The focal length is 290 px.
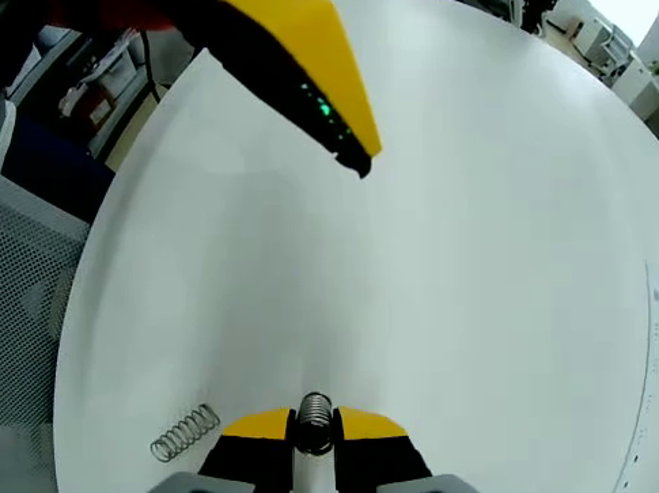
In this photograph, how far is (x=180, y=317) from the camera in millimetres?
156

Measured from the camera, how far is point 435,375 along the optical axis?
0.15 m

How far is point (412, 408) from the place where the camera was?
5.55 inches

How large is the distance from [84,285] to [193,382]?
0.399ft

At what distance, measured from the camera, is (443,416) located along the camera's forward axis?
139 millimetres

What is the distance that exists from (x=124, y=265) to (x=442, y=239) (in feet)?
0.72

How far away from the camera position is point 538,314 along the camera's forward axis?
6.31 inches

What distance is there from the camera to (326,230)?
177 millimetres

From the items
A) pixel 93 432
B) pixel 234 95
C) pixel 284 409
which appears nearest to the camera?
pixel 284 409

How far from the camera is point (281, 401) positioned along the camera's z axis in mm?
141

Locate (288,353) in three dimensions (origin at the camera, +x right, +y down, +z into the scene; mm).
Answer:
(-23, 60, 151)

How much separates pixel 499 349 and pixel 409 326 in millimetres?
66

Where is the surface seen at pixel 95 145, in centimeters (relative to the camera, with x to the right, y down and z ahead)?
(-117.0, -55.7, 103.5)

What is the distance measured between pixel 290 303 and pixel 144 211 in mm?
131

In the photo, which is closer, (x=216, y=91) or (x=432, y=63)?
(x=216, y=91)

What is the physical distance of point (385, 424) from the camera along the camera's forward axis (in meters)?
0.08

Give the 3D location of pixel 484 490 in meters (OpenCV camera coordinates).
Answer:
(0.109, 0.159, 0.117)

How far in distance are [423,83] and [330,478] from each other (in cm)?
32.1

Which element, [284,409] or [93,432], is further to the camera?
[93,432]

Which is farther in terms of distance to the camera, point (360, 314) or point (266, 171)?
point (266, 171)

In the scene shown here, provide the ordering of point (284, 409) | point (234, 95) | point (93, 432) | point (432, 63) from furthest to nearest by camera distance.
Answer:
point (432, 63), point (234, 95), point (93, 432), point (284, 409)

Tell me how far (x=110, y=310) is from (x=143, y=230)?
0.06 metres

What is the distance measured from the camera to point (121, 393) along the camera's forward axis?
13.6 cm
